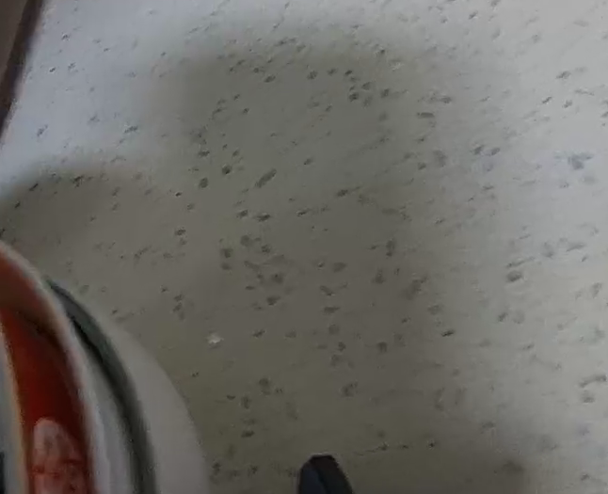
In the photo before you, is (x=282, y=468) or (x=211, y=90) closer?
(x=282, y=468)

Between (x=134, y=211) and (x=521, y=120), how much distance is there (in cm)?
11.2

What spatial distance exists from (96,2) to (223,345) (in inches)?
6.34

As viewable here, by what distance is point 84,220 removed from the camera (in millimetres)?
171

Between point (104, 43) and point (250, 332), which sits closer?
point (250, 332)

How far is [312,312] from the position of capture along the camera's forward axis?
0.136 meters

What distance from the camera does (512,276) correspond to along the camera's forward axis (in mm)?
124

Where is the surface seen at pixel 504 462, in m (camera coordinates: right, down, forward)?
(0.044, 0.042, 0.110)

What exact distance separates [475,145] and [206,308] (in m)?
0.080

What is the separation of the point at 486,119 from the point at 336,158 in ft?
0.134

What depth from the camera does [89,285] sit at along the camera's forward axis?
0.160 meters

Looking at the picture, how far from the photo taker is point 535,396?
0.372ft

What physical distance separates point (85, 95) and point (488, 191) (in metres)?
0.141

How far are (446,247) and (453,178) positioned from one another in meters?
0.018

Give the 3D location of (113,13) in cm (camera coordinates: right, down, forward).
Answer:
(-7.0, -9.5, 20.7)

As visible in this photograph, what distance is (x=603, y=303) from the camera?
0.379 feet

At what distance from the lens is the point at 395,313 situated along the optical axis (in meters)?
0.130

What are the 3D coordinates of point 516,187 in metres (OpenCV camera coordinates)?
(0.051, -0.015, 0.132)

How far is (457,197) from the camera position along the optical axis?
0.135m

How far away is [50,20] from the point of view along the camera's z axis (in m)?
0.223

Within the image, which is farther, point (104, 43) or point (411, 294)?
point (104, 43)
